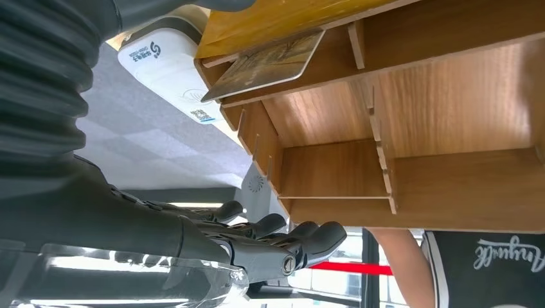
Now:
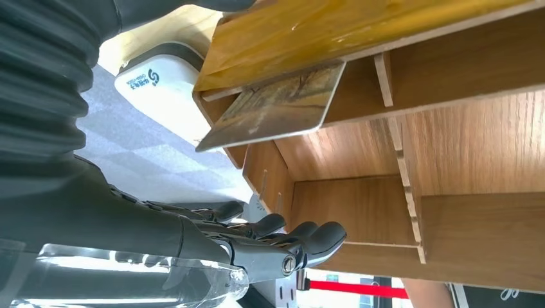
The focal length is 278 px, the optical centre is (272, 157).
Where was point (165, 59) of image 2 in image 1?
[166, 32]
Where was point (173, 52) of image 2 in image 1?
[173, 26]
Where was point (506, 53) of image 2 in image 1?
[453, 24]
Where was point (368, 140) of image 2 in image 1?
[349, 107]
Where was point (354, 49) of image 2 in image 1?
[331, 19]
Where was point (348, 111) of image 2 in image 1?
[328, 75]
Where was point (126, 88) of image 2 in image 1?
[128, 61]
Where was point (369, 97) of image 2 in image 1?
[345, 63]
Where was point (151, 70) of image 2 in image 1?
[154, 43]
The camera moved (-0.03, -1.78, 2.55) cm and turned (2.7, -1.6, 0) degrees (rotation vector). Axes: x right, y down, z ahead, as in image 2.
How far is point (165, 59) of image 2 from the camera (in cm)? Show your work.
Same point in image 1: (166, 32)
Lens distortion: small
With the camera's turn undone = (166, 32) rotated by (-2.7, 1.6, 0) degrees = (177, 49)
Shift in x = 177 - 165 = 12 px
Pixels from centre = 177 - 272 = -95 px
Depth = (focal length * move right - pixels from centre * move ahead) / shift = (278 * (-0.03) - (-95) * 2.55) / 12 = (-8.34 - (-242.25)) / 12 = 233.91 / 12 = 19.5 cm
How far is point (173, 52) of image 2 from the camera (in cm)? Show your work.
Same point in image 1: (173, 26)
Lens distortion: small
With the camera's turn undone = (173, 26) rotated by (-2.7, 1.6, 0) degrees = (184, 43)
Shift in x = 184 - 173 = 11 px
Pixels from centre = 184 - 272 = -88 px
Depth = (focal length * move right - pixels from centre * move ahead) / shift = (278 * (-0.03) - (-88) * 2.55) / 11 = (-8.34 - (-224.4)) / 11 = 216.06 / 11 = 19.6 cm
